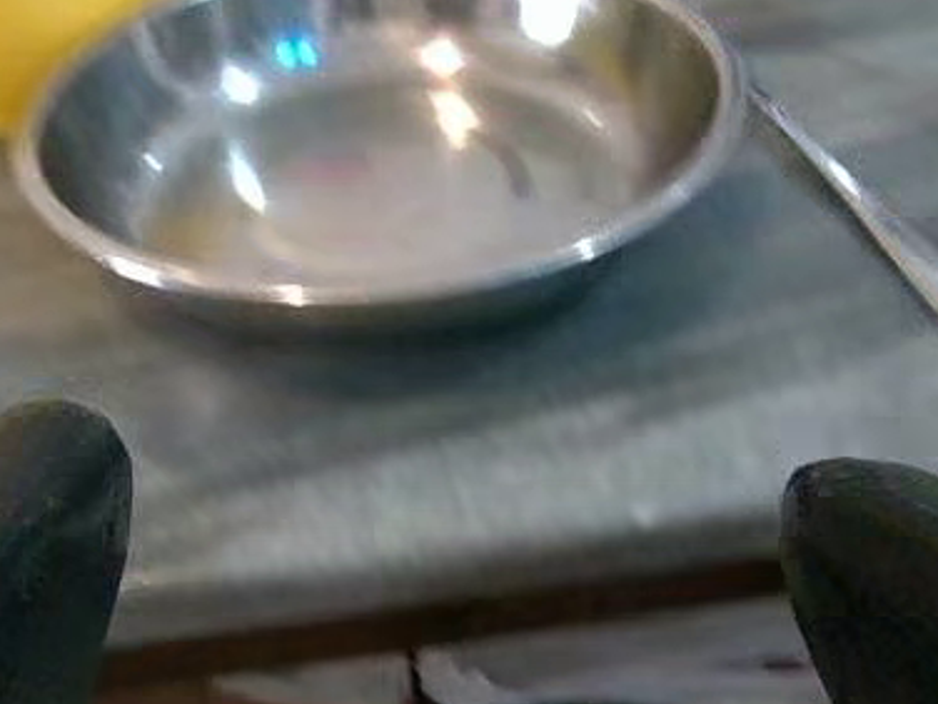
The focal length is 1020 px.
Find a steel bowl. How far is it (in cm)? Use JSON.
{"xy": [412, 136], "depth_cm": 25.8}
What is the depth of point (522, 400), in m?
0.194
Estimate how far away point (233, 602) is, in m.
0.174
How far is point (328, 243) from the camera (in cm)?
23.5
